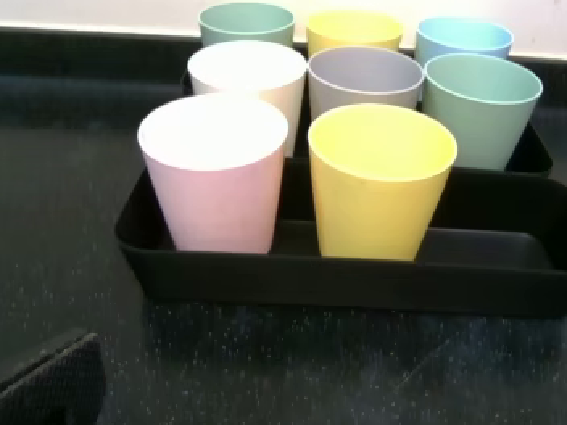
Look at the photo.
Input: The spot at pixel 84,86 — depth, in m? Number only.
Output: 0.501
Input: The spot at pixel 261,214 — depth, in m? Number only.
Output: 0.276
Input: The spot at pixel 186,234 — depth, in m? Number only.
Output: 0.278
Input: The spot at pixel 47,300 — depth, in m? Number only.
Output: 0.298
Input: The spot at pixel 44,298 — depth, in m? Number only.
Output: 0.299
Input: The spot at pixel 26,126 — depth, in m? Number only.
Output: 0.444
